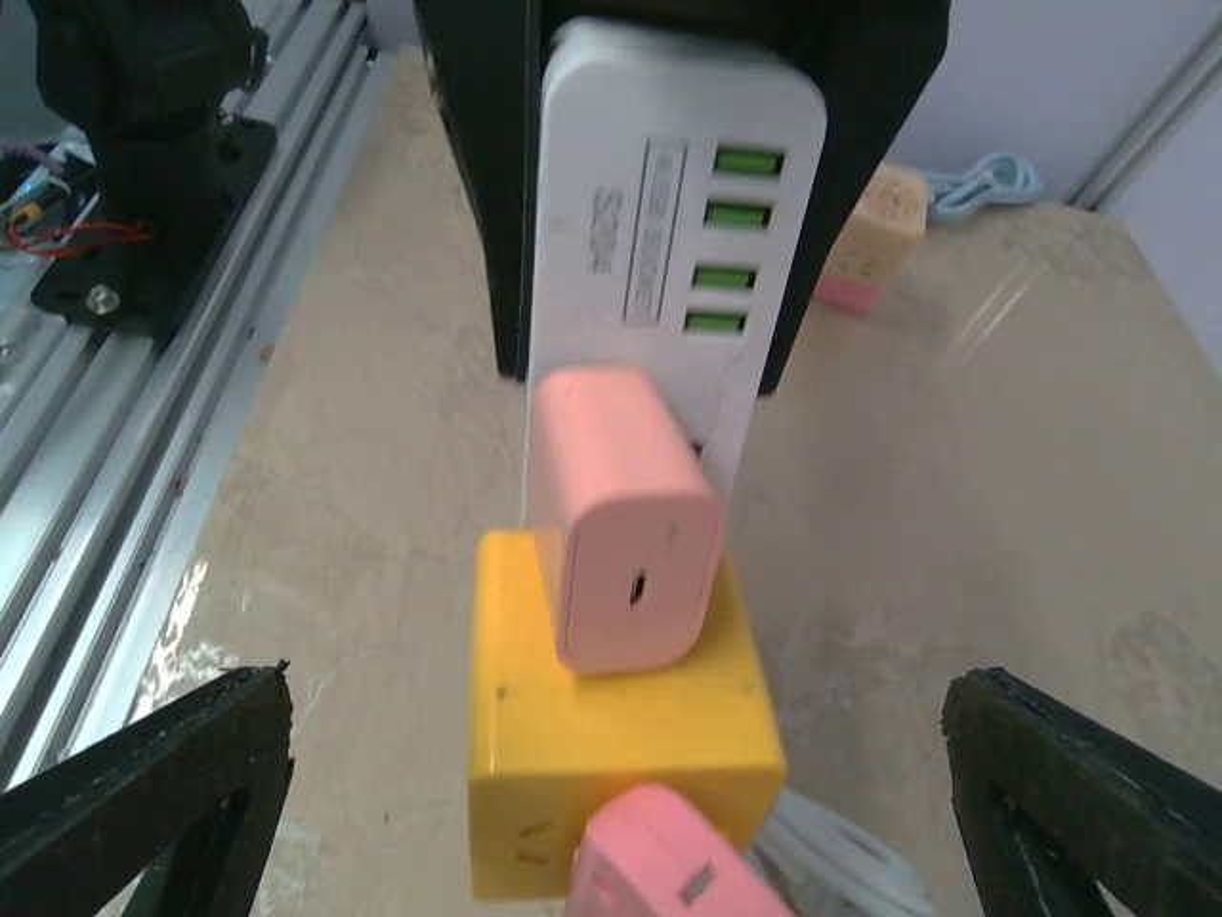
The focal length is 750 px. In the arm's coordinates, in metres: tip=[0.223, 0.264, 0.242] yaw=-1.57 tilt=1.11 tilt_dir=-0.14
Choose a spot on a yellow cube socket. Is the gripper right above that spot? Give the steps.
Yellow cube socket: at (562, 740)
Spot straight below the gripper: (552, 786)
Error right in the picture ≈ 0.001 m
Error up in the picture ≈ 0.008 m
Picture right, in the arm's axes = (cos(yaw), sin(yaw)) = (cos(-1.57), sin(-1.57)) = (0.001, -1.000)
Picture up, in the arm's axes = (-sin(yaw), cos(yaw)) = (1.000, 0.001)
Move = error right · picture right + error up · picture up = 0.001 · (0.001, -1.000) + 0.008 · (1.000, 0.001) = (0.008, -0.001) m
Target = tip + move = (0.223, 0.264) + (0.008, -0.001) = (0.231, 0.263) m
Distance to move = √(0.008² + (-0.001)²) = 0.008 m
Lined up (within 0.02 m)? 0.008 < 0.02, so yes
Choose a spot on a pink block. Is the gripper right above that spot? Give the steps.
Pink block: at (652, 858)
Spot straight below the gripper: (552, 786)
Error right in the picture ≈ 0.015 m
Error up in the picture ≈ -0.011 m
Picture right, in the arm's axes = (cos(yaw), sin(yaw)) = (cos(-1.57), sin(-1.57)) = (0.001, -1.000)
Picture up, in the arm's axes = (-sin(yaw), cos(yaw)) = (1.000, 0.001)
Move = error right · picture right + error up · picture up = 0.015 · (0.001, -1.000) + (-0.011) · (1.000, 0.001) = (-0.011, -0.015) m
Target = tip + move = (0.223, 0.264) + (-0.011, -0.015) = (0.212, 0.249) m
Distance to move = √((-0.011)² + (-0.015)²) = 0.019 m
Lined up (within 0.02 m)? 0.019 < 0.02, so yes
